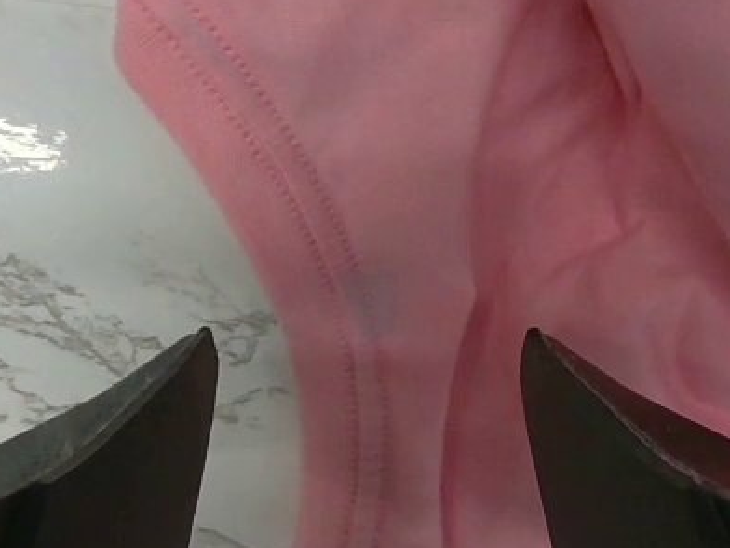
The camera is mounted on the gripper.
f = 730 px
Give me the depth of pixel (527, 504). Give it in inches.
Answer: 7.1 in.
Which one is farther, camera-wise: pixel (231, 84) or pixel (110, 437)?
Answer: Pixel (231, 84).
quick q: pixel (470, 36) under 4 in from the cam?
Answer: No.
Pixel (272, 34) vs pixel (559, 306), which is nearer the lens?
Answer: Pixel (272, 34).
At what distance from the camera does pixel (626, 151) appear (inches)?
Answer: 6.3 in.
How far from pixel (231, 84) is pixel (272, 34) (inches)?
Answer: 0.5 in.
